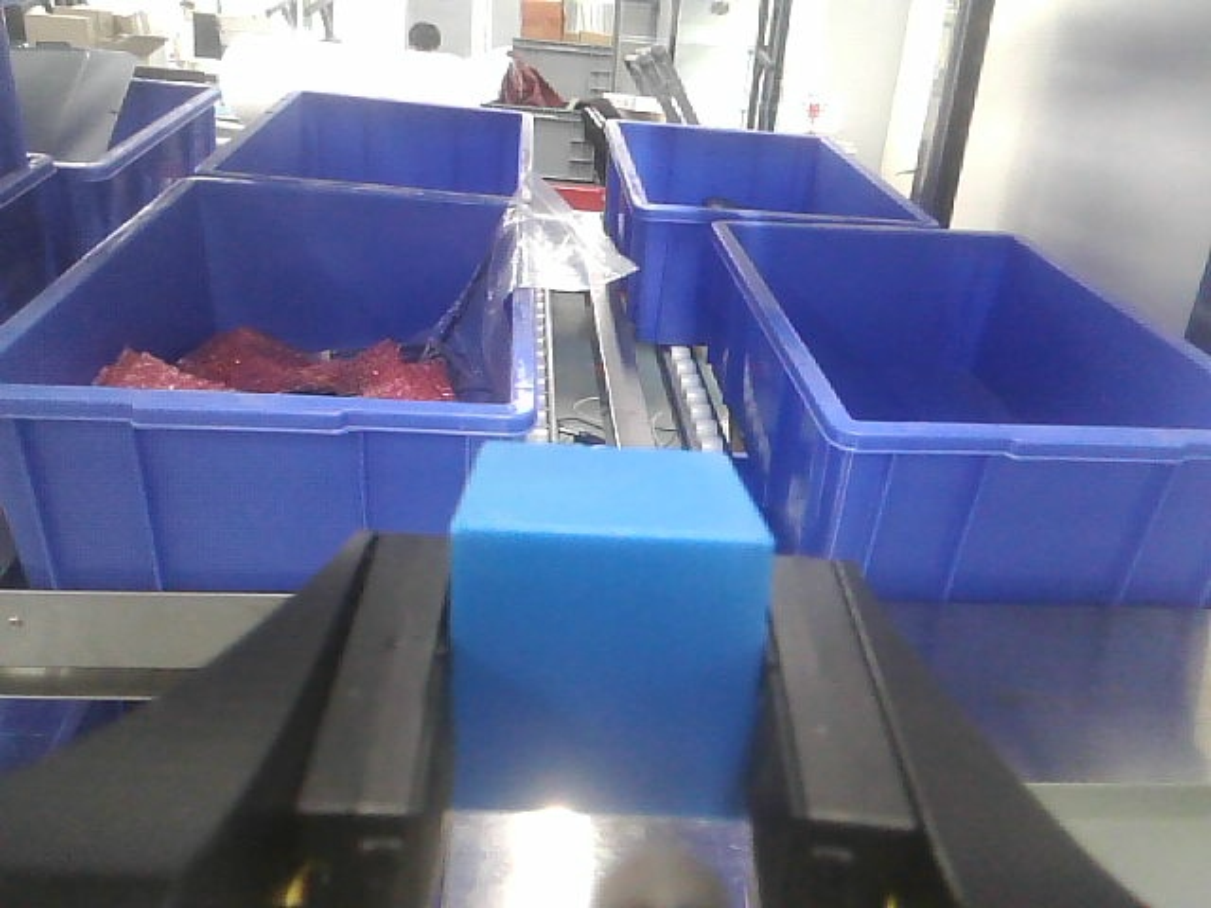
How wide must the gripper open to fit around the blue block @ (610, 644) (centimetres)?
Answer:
I'd estimate 3.3cm.
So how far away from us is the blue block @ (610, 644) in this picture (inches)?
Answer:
It's about 3.8in away.
